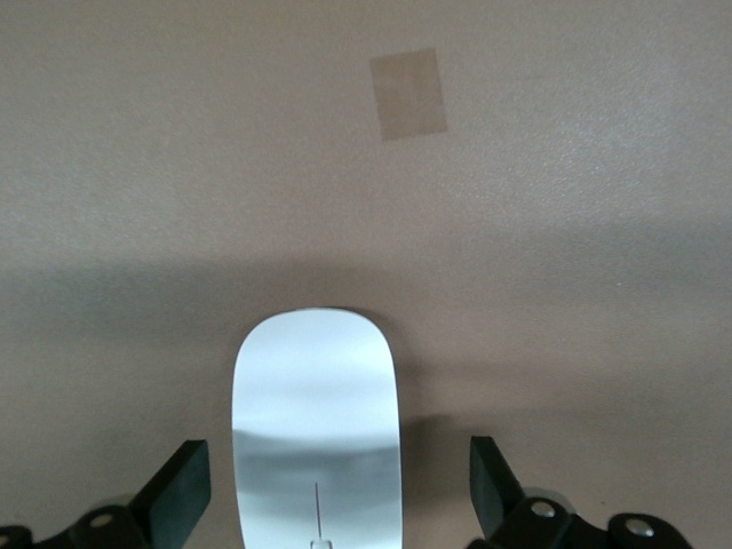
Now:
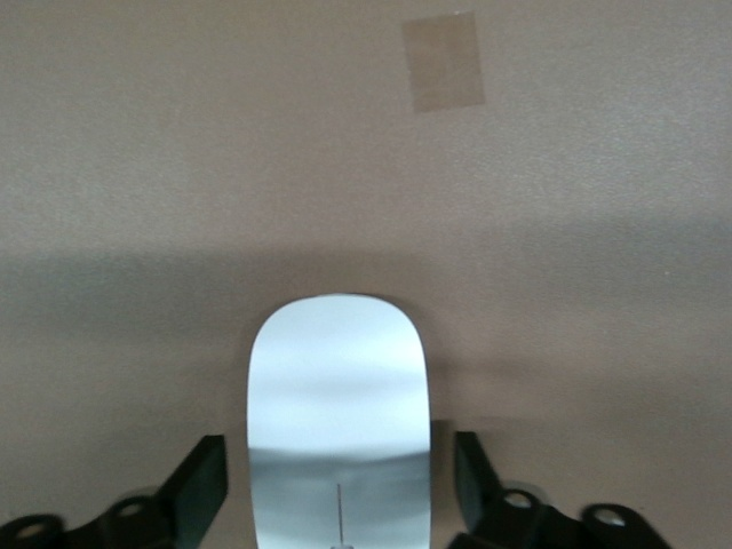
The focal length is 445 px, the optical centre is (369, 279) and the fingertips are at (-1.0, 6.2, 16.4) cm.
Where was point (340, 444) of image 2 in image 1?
[319, 441]
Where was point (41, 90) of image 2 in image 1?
[41, 125]
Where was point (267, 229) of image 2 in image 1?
[250, 249]
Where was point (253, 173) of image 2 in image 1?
[236, 197]
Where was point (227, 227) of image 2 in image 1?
[213, 247]
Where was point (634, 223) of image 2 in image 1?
[588, 238]
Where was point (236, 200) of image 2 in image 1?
[221, 223]
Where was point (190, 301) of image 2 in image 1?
[180, 316]
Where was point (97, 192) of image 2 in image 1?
[94, 217]
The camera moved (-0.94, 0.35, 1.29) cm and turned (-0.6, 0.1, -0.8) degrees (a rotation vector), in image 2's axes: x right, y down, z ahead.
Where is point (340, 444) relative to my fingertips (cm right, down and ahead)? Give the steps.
Match in image 1: (319, 441)
Lens distortion: small
With the camera's turn undone = (319, 441) rotated by (0.6, -0.1, 0.8) degrees = (316, 435)
Shift in x = 316 - 340 = -24 px
Pixels from centre = 316 - 369 = -53 px
Depth = (focal length · move right - pixels from centre · move ahead) / shift = (445 · (-0.94) - (-53) · 1.29) / (-24) = (-418.3 - (-68.37)) / (-24) = -349.93 / (-24) = 14.6 cm
Right of the camera = (x - centre x) · depth / focal length = (340 - 369) · 14.6 / 445 = -1.0 cm
Down from the camera = (y - centre y) · depth / focal length = (444 - 279) · 14.6 / 445 = 5.4 cm
Offset = (right, down, depth) - fingertips = (-1.0, 5.4, 14.6) - (-1.0, 6.2, 16.4) = (0.0, -0.8, -1.8) cm
Between the fingers? yes
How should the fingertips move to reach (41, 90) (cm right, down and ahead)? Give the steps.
Match in image 1: (41, 125)
Lens distortion: small
With the camera's turn undone = (41, 125) rotated by (0.6, -0.1, 0.8) degrees = (41, 115)
Shift in y = 115 - 90 = 25 px
Pixels from centre = 115 - 279 = -164 px
Depth = (focal length · move down - pixels from centre · move ahead) / shift = (445 · 0.35 - (-164) · 1.29) / 25 = (155.75 - (-211.56)) / 25 = 367.31 / 25 = 14.7 cm
Right of the camera ≈ -11.0 cm
Down from the camera ≈ -6.3 cm
Offset = (right, down, depth) - fingertips = (-11.0, -6.3, 14.7) - (-1.0, 6.2, 16.4) = (-10.0, -12.5, -1.7) cm
Between the fingers? no
